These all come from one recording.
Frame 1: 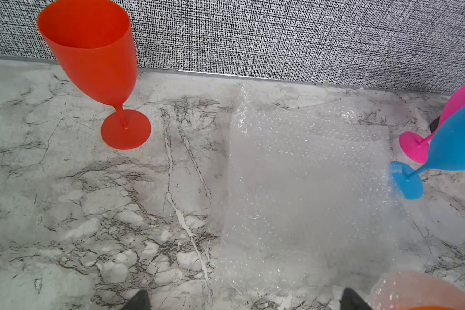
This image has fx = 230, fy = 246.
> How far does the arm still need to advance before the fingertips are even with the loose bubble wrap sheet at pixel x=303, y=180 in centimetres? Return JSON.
{"estimate_cm": 27.8}
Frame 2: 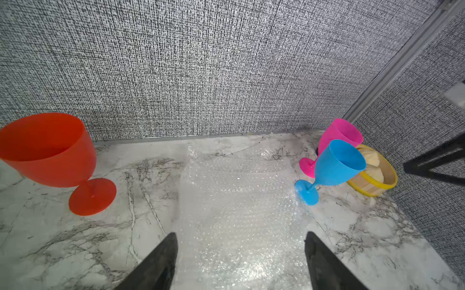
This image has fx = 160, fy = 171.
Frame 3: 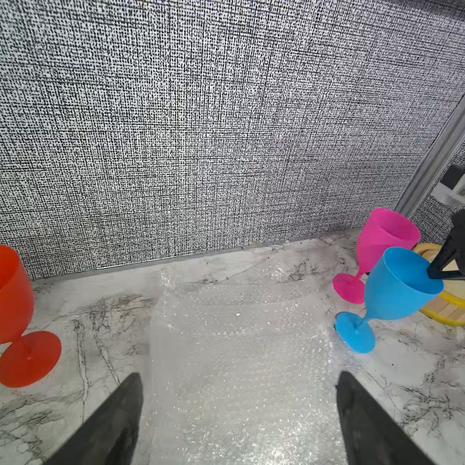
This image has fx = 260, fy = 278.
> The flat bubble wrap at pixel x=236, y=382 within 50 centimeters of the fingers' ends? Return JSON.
{"estimate": true}
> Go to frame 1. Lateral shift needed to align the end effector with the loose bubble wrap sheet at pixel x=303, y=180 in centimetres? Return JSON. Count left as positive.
{"left_cm": -10.5}
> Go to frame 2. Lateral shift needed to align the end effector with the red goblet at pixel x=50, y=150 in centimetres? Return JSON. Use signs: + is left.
{"left_cm": 27.5}
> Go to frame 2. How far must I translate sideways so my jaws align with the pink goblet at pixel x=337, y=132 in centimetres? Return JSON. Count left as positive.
{"left_cm": -24.3}
